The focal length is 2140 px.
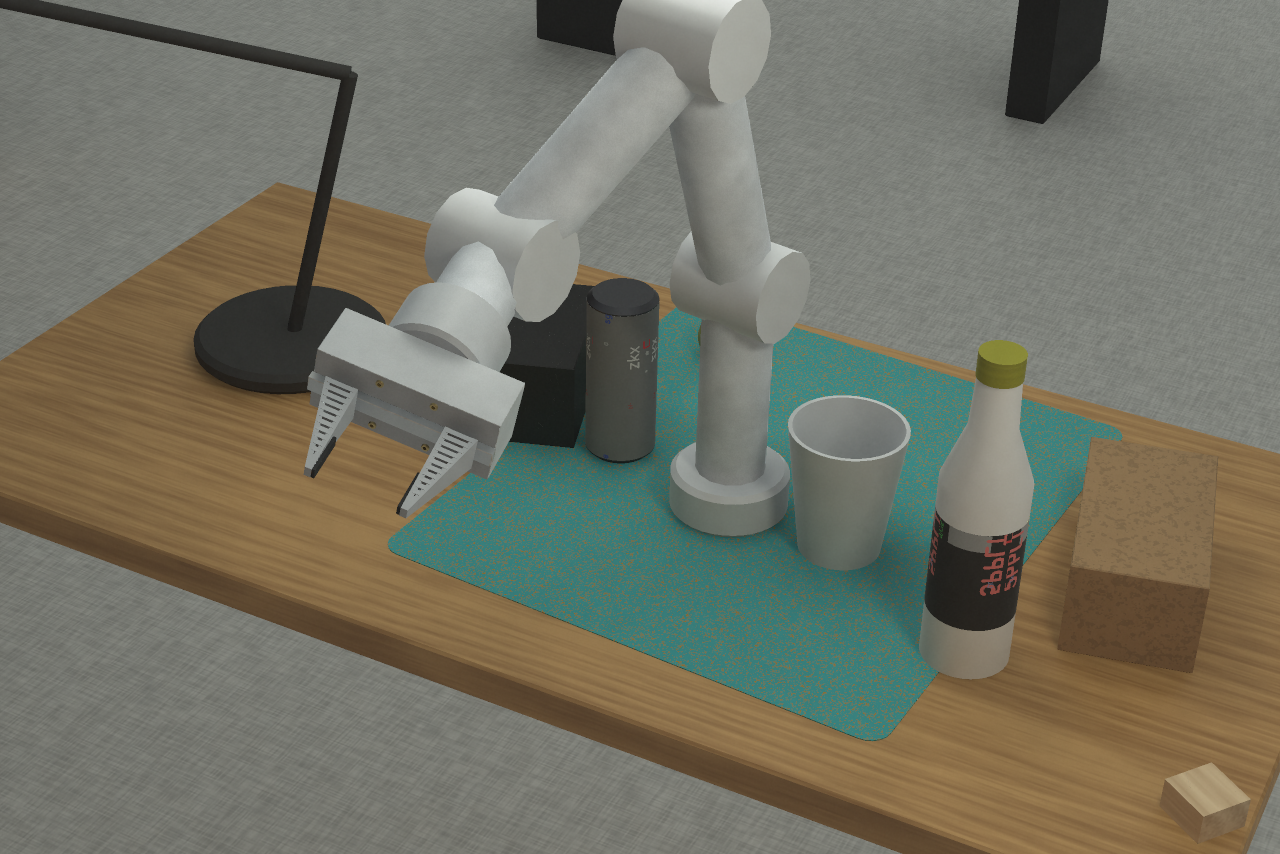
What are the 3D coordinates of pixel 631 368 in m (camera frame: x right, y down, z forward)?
(-0.006, -0.043, 1.561)

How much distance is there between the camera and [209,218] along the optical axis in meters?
3.856

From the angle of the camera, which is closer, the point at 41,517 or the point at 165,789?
the point at 41,517

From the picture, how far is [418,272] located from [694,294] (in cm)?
46.9

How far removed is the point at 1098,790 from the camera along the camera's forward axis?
1315 mm

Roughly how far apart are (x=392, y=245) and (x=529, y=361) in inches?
13.83

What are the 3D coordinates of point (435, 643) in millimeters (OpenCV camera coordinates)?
(-136, 144, 1423)

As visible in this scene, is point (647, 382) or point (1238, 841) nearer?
point (1238, 841)

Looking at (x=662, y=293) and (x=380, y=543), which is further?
(x=662, y=293)

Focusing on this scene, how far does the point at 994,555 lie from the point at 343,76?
0.621 m

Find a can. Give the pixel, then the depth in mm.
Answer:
(621, 369), 1560 mm

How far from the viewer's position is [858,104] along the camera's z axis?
170.94 inches

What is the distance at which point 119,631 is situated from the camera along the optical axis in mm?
2843

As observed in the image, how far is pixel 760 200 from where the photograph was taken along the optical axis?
1400 millimetres

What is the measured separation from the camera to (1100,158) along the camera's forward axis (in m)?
4.150

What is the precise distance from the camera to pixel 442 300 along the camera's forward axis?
1.255 metres

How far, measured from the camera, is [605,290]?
1.558 metres

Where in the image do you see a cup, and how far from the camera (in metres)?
(845, 488), 1.452 metres

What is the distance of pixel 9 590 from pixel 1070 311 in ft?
5.893
